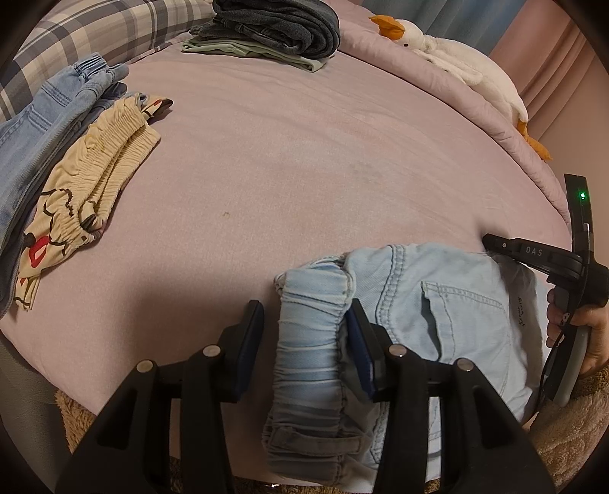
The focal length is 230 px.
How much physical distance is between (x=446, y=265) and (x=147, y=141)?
24.8cm

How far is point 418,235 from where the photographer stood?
0.172m

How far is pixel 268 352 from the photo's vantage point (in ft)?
0.356

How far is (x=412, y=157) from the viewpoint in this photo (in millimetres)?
227

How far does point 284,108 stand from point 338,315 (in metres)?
0.201

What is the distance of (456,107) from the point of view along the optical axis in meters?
0.429

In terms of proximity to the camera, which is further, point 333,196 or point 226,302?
point 333,196

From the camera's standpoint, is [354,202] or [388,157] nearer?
[354,202]

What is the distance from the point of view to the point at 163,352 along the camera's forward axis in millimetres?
92

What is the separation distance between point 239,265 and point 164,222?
5.4 centimetres

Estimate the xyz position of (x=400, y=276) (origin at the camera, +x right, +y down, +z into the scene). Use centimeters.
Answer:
(5.7, 1.7, 13.0)

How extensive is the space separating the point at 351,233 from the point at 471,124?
0.581 m

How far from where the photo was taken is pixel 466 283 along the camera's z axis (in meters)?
0.149

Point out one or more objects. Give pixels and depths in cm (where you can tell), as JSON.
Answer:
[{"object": "folded green garment", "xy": [247, 49]}, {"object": "white plush goose", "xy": [456, 57]}, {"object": "plaid pillow", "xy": [95, 27]}, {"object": "light-blue jeans", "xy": [437, 304], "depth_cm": 13.1}, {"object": "bed", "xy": [304, 151], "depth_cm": 17.8}]

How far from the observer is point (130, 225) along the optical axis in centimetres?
11.4

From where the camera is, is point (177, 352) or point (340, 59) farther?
point (340, 59)

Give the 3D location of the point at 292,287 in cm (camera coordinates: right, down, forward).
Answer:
(-0.6, 1.8, 10.6)

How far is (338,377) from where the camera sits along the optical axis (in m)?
0.088
